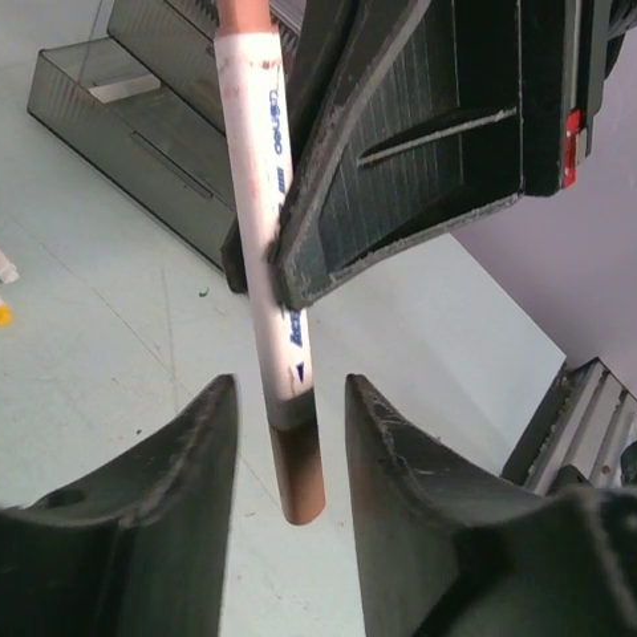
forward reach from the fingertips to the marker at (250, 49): 27 mm
